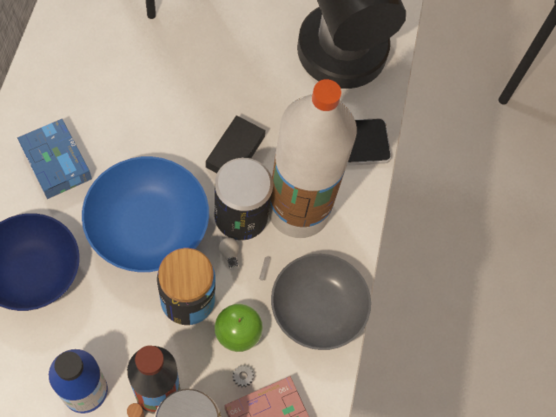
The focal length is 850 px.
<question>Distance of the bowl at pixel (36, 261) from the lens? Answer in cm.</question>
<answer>around 112.7 centimetres</answer>
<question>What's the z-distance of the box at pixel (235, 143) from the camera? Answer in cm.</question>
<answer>around 119.8 centimetres</answer>
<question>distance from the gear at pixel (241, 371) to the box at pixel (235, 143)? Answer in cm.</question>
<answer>around 31.9 centimetres</answer>
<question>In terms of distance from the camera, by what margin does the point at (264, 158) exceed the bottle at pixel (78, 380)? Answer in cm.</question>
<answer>around 26.1 centimetres</answer>
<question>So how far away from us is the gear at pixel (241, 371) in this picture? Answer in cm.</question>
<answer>around 108.2 centimetres</answer>
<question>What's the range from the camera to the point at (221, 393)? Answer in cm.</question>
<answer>around 107.9 centimetres</answer>
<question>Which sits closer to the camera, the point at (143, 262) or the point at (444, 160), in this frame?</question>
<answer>the point at (143, 262)</answer>
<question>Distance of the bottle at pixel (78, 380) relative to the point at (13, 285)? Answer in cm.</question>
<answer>around 21.7 centimetres</answer>
